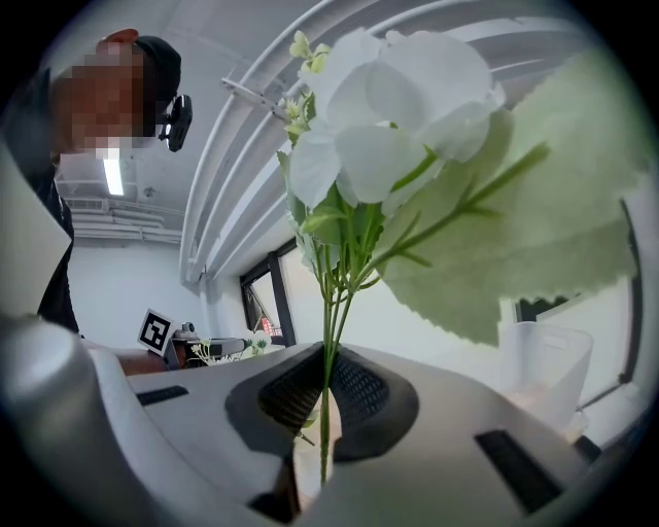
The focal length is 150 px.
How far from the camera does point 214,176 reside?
66.7 centimetres

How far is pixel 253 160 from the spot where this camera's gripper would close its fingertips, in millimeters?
889

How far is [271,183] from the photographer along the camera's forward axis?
2.899 feet

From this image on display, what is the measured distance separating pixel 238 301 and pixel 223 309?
216mm

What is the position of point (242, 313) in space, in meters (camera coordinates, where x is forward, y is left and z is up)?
(1.786, 1.122, -0.644)

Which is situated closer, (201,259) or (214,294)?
(201,259)

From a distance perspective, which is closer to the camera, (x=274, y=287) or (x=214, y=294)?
(x=274, y=287)

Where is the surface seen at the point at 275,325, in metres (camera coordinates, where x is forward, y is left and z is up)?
(1.533, 0.580, -0.665)

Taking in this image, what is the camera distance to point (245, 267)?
1.616m

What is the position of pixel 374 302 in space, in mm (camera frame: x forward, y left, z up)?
(882, -260, -230)

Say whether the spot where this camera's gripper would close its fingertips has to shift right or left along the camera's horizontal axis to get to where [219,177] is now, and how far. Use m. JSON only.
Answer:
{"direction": "left", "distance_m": 0.633}

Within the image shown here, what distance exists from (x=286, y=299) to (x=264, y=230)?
2.168 feet

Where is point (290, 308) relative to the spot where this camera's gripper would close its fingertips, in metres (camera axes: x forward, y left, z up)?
(1.244, 0.348, -0.355)

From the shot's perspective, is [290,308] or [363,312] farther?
[290,308]

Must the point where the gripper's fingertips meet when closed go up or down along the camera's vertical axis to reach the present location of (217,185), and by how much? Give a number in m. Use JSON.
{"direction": "up", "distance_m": 0.531}

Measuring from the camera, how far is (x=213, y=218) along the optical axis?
3.164 ft

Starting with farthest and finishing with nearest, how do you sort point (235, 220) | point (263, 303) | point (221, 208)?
point (263, 303)
point (235, 220)
point (221, 208)

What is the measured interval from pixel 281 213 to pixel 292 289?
2.233 feet

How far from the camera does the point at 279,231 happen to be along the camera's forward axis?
108.9cm

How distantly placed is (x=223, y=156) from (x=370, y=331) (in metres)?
1.256

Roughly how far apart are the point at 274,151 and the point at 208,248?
1.189 metres

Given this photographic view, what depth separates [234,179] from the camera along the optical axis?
72.9cm

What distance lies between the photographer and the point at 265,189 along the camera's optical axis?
0.918 m

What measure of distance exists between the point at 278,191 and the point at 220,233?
25.59 inches

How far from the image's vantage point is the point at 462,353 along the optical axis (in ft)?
1.865

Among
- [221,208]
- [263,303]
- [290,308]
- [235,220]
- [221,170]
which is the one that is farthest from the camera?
[263,303]

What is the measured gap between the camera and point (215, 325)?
6.323 feet
